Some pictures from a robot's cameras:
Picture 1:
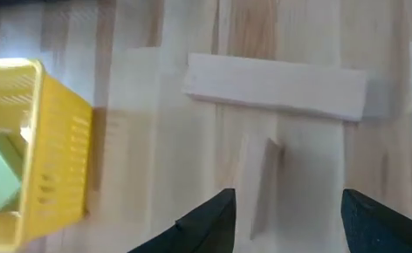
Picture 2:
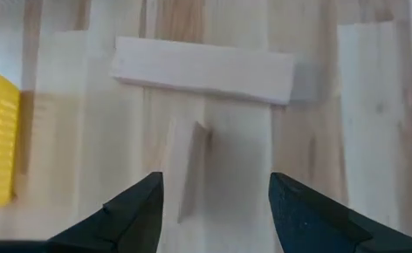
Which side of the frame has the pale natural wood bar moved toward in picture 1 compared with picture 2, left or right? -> Right.
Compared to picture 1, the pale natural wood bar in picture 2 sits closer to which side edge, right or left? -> Left.
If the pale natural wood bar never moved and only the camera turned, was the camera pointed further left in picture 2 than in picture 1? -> No.
